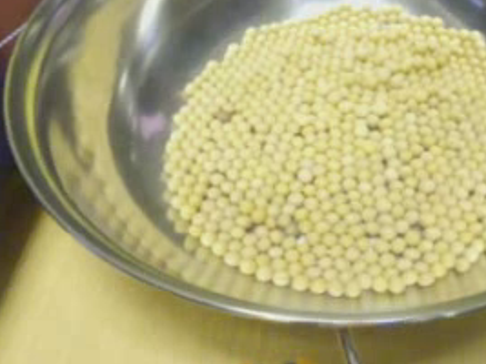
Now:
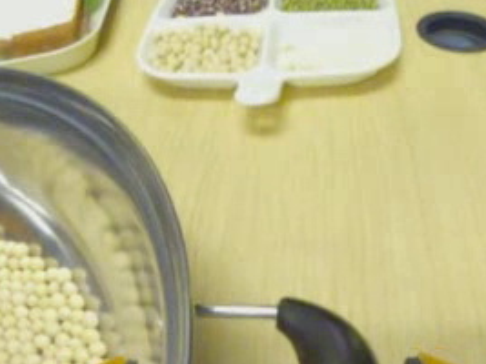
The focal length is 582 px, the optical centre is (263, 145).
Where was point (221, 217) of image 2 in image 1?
out of view
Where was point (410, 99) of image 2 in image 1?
out of view
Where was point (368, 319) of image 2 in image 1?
out of view
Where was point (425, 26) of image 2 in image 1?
out of view
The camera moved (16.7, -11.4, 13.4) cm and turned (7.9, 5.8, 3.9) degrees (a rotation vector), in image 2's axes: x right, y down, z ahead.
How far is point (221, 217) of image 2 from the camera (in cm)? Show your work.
Same point in image 1: out of view, so can't triangulate
Depth by eye ≈ 24.4 cm
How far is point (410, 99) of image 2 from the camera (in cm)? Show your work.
Same point in image 1: out of view, so can't triangulate
Depth by eye ≈ 29.8 cm
